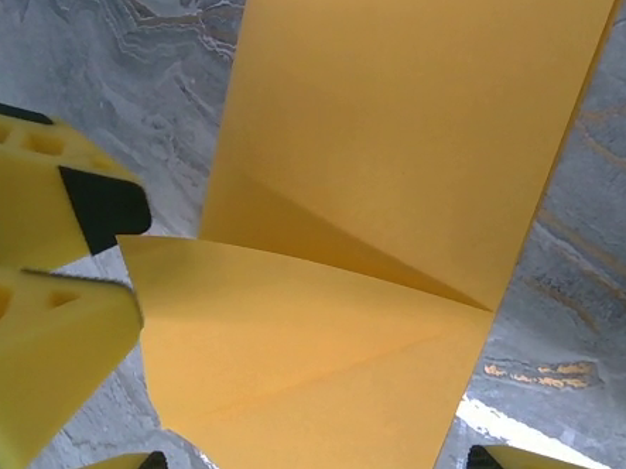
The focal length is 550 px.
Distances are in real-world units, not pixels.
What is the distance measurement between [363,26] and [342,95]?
0.017m

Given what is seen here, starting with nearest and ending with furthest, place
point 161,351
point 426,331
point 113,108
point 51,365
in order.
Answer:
1. point 51,365
2. point 426,331
3. point 161,351
4. point 113,108

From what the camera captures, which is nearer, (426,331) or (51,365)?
(51,365)

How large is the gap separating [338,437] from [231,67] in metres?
0.112

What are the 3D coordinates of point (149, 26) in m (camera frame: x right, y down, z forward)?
(-0.056, -0.070, 0.190)

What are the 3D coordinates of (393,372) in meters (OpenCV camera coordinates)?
(0.020, 0.035, 0.139)

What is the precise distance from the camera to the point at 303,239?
155 mm

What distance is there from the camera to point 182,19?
0.179m

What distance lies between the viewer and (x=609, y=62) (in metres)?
0.105

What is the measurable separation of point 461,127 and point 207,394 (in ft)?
0.384

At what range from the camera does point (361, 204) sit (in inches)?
5.58

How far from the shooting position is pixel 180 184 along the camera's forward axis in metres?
0.186

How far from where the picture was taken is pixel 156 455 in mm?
86

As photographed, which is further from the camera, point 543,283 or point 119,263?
point 119,263

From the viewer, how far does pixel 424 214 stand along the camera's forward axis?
5.15 inches

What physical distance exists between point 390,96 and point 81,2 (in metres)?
0.145

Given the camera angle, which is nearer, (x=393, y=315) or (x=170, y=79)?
(x=393, y=315)

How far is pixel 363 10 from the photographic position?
0.137 meters

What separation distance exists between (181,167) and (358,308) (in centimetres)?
8.2

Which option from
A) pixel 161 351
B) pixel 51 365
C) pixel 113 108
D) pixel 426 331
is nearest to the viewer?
pixel 51 365

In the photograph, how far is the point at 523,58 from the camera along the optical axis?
0.376 feet

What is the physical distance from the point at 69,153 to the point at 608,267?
0.435 ft

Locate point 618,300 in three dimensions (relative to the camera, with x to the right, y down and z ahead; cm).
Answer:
(5.9, 1.3, 10.6)
